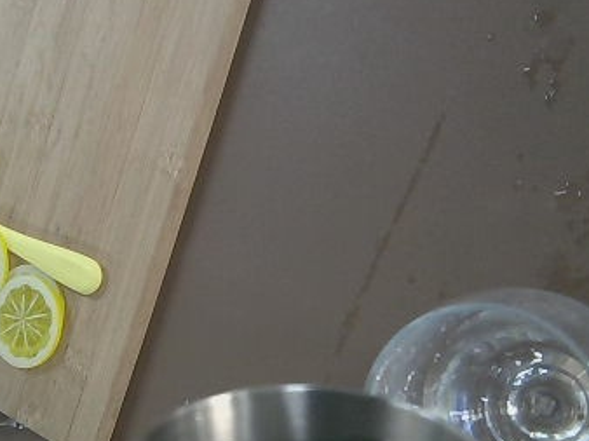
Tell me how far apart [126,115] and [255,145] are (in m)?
0.085

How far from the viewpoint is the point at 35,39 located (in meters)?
0.531

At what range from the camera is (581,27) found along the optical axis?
1.312 ft

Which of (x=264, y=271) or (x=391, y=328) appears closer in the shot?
(x=391, y=328)

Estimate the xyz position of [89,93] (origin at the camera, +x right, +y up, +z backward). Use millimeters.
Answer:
(-128, 80, -505)

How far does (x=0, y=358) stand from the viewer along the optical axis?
0.508 m

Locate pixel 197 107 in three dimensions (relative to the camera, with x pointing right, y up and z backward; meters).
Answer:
(-0.056, 0.065, -0.469)

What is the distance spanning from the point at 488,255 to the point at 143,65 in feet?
0.761

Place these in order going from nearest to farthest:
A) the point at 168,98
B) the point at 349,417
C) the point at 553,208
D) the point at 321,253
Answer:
the point at 349,417 < the point at 553,208 < the point at 321,253 < the point at 168,98

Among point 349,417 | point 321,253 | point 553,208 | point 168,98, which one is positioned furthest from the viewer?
point 168,98

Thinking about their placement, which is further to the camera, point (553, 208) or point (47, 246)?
point (47, 246)

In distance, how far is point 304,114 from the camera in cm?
45.6

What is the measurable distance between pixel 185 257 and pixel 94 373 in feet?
0.293

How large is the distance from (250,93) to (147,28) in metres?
0.078

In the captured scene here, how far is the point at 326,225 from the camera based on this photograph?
17.39 inches

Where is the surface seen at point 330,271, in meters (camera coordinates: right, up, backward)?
(0.019, -0.027, -0.437)

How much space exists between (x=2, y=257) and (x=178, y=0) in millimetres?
194

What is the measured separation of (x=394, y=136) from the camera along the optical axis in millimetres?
432

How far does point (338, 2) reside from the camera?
1.497ft

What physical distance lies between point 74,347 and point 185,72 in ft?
0.587

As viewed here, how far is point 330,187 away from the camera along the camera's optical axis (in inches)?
17.47

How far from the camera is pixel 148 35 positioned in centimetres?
49.0

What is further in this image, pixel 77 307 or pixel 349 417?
pixel 77 307
